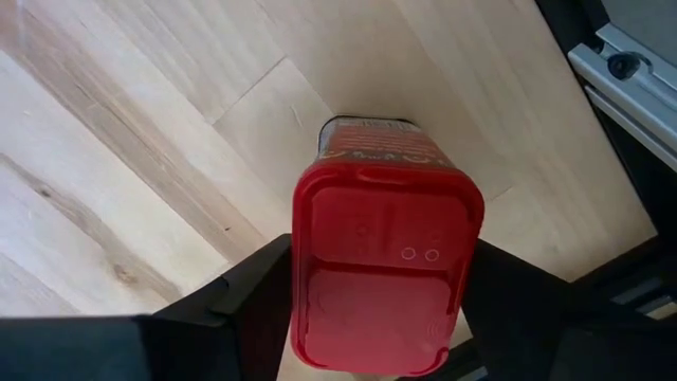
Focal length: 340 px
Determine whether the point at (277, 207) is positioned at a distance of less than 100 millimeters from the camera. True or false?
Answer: False.
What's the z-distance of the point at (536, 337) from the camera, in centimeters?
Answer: Its depth is about 6.6 centimeters.
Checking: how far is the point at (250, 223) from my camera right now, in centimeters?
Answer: Depth: 17.5 centimeters.
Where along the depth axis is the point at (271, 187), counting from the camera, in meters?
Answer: It's roughly 0.167 meters from the lens.
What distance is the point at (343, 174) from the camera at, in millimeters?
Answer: 79 millimeters or so.
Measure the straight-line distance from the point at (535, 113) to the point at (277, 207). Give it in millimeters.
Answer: Somewhere around 127 millimeters.
